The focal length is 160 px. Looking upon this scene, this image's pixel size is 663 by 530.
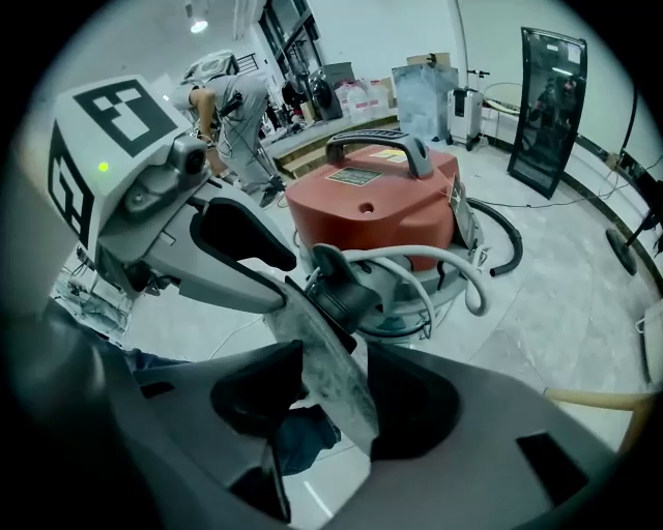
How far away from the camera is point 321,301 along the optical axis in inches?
5.48

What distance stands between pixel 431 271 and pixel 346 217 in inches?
4.47

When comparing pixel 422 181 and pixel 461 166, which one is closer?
pixel 422 181

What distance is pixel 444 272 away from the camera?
0.15m

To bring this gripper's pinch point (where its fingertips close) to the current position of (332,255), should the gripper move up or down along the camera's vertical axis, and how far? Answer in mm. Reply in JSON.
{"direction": "up", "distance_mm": 62}

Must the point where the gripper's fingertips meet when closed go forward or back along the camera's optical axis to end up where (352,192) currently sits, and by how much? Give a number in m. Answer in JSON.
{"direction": "forward", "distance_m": 0.036}

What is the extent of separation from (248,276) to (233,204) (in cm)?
6.6

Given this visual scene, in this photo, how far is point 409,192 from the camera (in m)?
0.13

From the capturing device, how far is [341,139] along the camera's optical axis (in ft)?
0.53

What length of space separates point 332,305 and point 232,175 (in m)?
2.00

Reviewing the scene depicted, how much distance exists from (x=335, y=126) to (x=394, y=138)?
2.35 m

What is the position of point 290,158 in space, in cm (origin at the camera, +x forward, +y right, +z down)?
(146.8, -47.9, -118.2)

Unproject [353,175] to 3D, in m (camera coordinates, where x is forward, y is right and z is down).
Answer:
(0.167, 0.022, -0.108)

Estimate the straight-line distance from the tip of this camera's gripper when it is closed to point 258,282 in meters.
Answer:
0.07

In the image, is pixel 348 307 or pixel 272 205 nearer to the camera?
pixel 348 307

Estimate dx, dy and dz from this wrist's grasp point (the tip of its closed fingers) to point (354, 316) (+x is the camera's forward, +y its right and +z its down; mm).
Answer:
(28, 25, -9)

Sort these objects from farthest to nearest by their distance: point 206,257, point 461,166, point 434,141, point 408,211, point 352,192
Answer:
point 434,141
point 461,166
point 352,192
point 408,211
point 206,257

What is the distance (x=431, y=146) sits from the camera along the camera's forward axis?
3.803 feet

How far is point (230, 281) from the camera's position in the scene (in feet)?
0.30

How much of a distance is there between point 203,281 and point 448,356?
0.57m

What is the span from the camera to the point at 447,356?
0.37m

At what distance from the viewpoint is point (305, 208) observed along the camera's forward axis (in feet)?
0.49

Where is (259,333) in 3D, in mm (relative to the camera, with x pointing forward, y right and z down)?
(603, -322, 286)

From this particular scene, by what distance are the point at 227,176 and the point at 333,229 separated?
1.98 metres

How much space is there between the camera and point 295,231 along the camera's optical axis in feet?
2.92

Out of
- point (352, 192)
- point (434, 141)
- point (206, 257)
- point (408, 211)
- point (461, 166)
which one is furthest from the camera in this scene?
point (434, 141)
